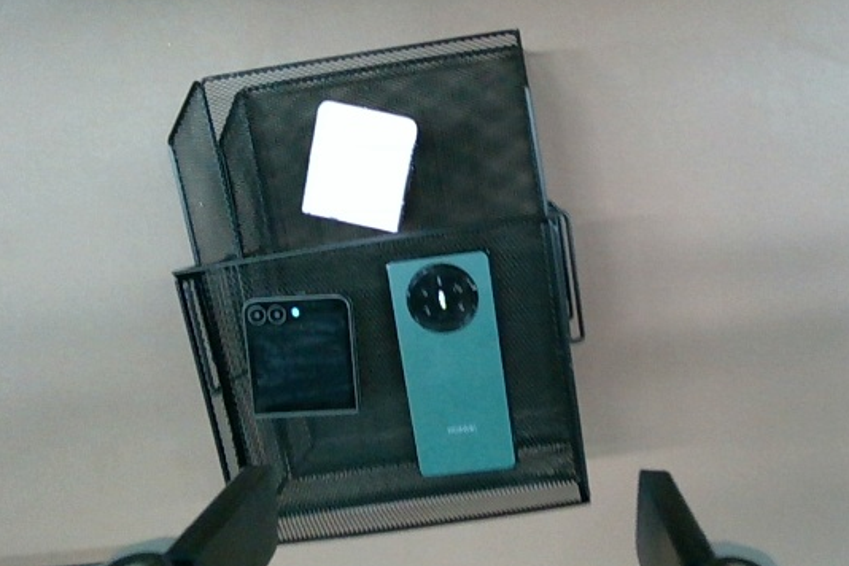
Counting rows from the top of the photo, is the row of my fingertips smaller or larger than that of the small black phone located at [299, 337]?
larger
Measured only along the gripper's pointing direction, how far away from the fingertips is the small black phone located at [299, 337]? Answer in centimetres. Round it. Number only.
25
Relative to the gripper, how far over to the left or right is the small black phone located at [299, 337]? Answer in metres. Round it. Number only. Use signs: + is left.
+0.12
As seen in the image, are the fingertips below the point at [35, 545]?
no
